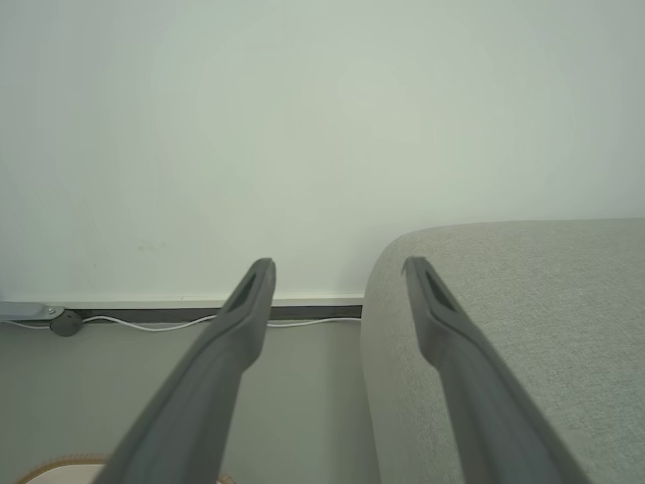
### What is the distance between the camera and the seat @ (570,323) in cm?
26.6

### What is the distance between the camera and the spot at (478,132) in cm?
52.9

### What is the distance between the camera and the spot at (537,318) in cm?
27.6

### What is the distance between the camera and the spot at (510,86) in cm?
49.3

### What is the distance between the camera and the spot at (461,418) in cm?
6.9

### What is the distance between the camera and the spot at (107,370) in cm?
61.6

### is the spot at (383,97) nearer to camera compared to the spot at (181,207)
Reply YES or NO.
YES

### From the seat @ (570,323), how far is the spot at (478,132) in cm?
36.2

